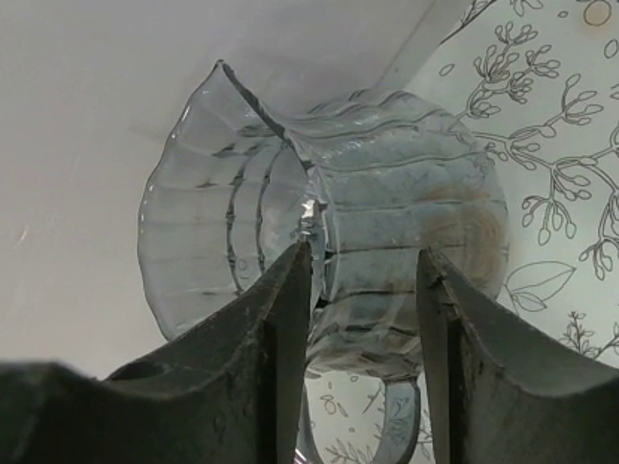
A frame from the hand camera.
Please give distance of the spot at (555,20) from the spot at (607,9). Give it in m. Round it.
0.02
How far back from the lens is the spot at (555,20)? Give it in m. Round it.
0.20
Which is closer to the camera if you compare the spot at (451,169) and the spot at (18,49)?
spot at (18,49)
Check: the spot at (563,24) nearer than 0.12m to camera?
no
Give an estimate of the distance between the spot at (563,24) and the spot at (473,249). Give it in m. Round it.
0.09
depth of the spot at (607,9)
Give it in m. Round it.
0.19
